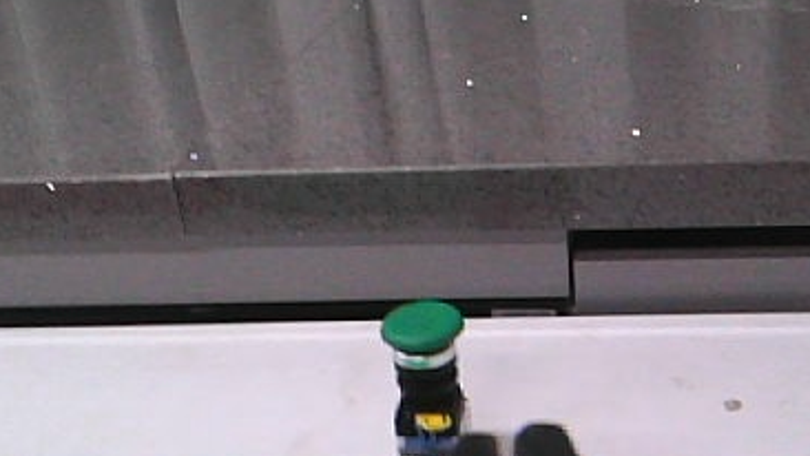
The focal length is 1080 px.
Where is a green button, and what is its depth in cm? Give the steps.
Pixel: (423, 328)
Edges: (381, 328), (461, 328)
Size in pixels = 461 − 381 = 80 px
Physical size ≈ 3.6 cm
Distance from the camera = focal length × physical size / size in pixels = 1080 × 3.6 / 80 = 48.6 cm
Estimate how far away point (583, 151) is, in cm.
62.4
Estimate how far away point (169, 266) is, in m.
0.661
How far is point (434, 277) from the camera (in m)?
0.647
